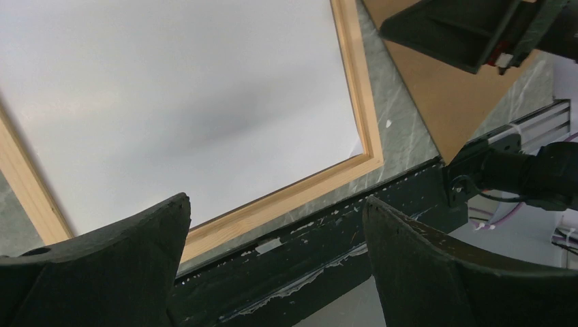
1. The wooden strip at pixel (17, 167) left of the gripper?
yes
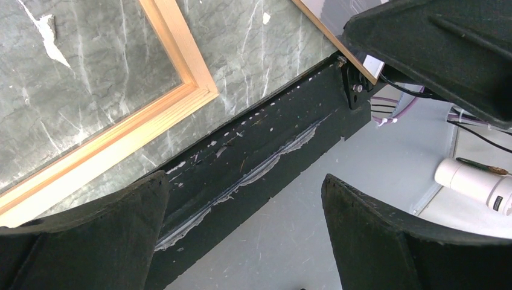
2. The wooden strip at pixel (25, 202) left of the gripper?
yes
